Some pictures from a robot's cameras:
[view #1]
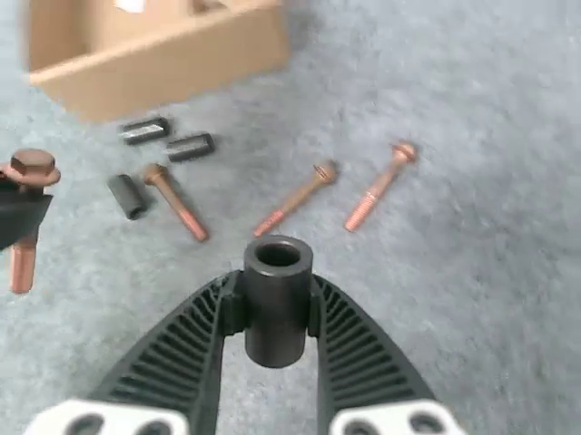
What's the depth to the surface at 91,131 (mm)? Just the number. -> 356
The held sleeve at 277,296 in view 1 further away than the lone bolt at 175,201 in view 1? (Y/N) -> N
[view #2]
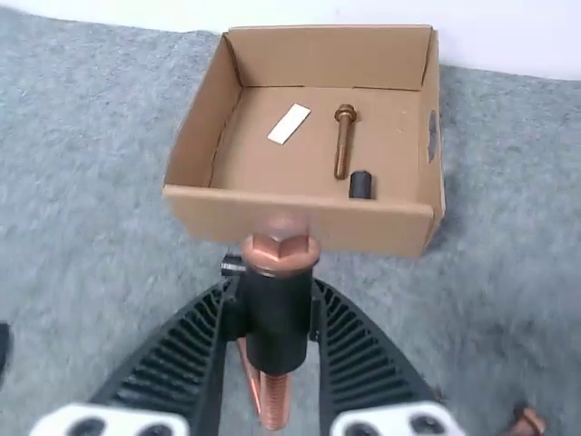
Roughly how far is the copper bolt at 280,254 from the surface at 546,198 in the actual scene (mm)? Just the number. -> 303
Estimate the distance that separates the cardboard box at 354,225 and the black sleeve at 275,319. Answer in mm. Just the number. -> 180
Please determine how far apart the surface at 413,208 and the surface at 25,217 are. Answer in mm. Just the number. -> 338
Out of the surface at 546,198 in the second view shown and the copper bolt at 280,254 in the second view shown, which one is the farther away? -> surface at 546,198 in the second view shown
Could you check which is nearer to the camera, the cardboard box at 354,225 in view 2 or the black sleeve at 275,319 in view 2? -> black sleeve
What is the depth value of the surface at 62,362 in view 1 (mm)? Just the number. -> 305
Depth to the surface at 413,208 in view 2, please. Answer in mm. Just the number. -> 255
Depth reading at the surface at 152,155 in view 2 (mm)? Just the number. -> 393
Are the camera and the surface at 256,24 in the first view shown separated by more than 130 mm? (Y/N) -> Y
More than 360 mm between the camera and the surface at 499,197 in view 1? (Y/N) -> N
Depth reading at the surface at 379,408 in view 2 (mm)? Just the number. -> 80
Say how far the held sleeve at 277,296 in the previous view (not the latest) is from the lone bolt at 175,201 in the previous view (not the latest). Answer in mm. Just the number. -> 221
